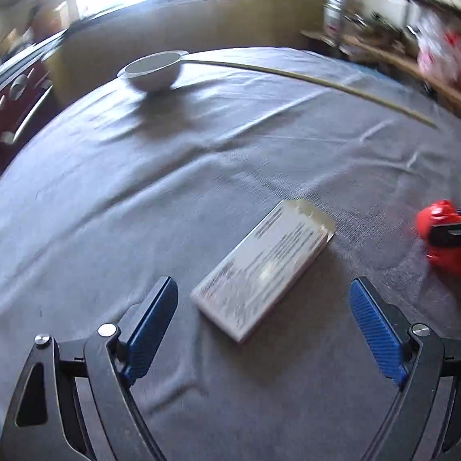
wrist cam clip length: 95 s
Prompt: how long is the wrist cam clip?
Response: The clip is 95 s long.

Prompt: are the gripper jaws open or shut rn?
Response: open

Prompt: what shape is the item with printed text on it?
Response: It's a long rectangular box.

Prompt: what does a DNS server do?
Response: It translates domain names into IP addresses.

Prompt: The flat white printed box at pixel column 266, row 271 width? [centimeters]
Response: About 4.7 cm.

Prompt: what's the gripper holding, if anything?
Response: nothing

